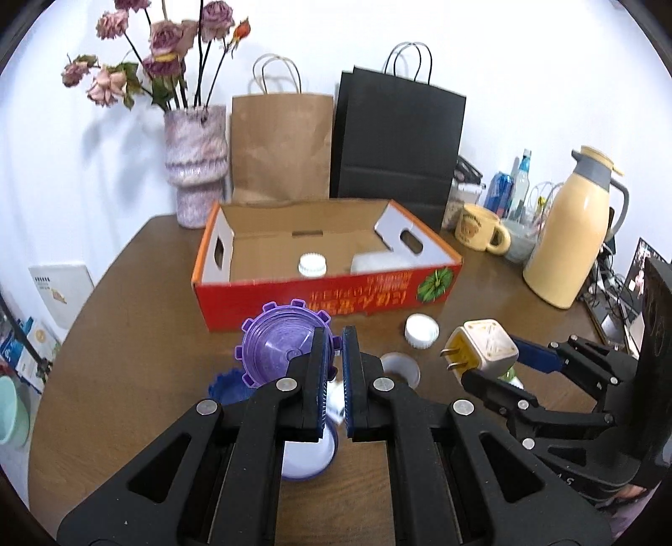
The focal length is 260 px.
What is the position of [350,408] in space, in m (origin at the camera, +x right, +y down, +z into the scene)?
(0.005, 0.045, 0.073)

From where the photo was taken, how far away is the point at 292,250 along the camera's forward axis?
16.70 inches

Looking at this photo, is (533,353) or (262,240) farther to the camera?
(262,240)

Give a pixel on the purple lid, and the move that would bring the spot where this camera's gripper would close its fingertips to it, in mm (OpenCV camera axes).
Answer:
(279, 348), offset (-27, 7, -7)

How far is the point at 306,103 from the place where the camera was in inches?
16.53

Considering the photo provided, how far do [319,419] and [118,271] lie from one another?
43.5 cm

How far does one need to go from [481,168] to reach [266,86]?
60.2cm

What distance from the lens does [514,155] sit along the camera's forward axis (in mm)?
606

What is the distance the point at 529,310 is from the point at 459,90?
0.53 m

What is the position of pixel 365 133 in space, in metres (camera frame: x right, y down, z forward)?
(0.057, -0.241, 0.427)

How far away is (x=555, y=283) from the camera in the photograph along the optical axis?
350 millimetres

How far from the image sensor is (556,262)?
34.5cm

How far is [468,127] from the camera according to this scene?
543mm

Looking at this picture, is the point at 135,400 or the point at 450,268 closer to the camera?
the point at 135,400

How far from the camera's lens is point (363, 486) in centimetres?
14.5

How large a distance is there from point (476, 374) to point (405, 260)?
0.24 metres

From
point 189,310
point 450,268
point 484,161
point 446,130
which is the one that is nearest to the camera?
point 189,310

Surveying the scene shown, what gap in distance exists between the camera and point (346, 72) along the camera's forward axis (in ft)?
1.34
